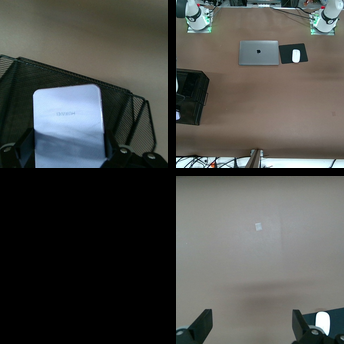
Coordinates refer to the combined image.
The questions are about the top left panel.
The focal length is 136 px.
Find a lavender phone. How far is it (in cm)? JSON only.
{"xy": [67, 122], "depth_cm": 13.8}
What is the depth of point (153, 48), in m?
0.283
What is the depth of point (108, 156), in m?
0.128
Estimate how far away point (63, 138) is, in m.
0.136
